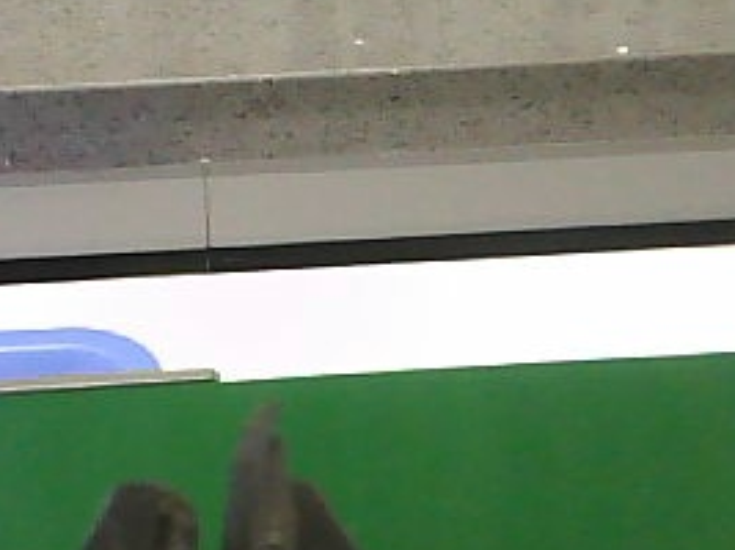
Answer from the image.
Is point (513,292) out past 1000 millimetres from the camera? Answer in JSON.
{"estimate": false}
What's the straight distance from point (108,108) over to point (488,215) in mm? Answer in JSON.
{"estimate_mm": 179}
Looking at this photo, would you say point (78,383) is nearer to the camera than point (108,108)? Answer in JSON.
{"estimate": true}
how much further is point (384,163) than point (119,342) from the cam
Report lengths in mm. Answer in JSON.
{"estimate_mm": 94}
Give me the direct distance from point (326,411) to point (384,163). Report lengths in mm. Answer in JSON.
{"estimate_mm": 208}
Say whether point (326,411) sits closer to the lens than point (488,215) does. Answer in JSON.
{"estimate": true}
